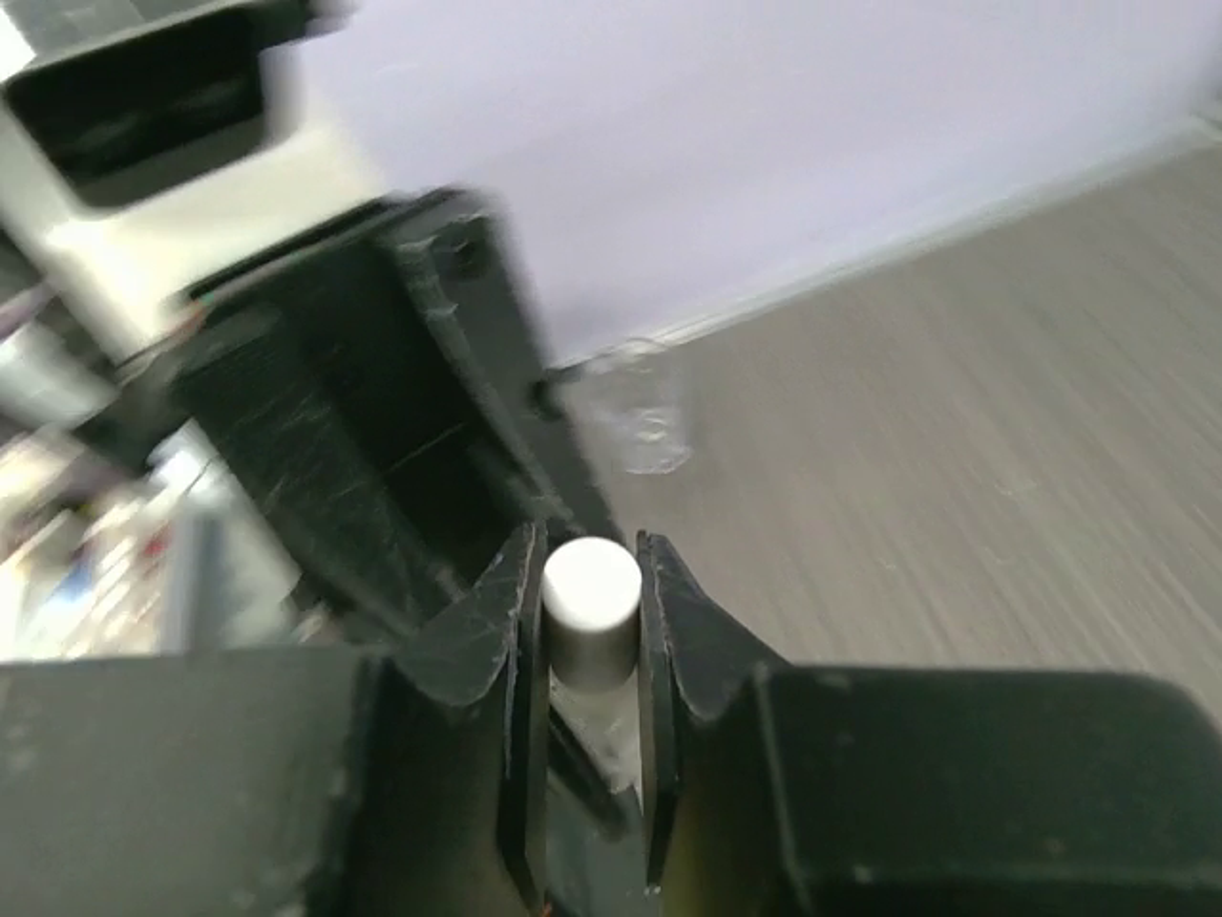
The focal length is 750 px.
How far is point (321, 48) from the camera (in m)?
0.497
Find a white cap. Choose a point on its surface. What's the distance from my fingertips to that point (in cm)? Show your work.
Where the fingertips would meet: pixel (599, 548), depth ≈ 14.9 cm
White cap: pixel (592, 574), depth ≈ 11.1 cm
Forward = object depth - fingertip depth = 11.1 - 14.9 = -3.8 cm
Right of the fingertips ≈ 0.0 cm
Down from the fingertips ≈ -0.1 cm
Straight-line distance = sqrt(forward^2 + right^2 + down^2) = sqrt((-3.8)^2 + 0.0^2 + (-0.1)^2) = 3.8 cm
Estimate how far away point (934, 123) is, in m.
0.633
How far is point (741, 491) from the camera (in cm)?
58.9
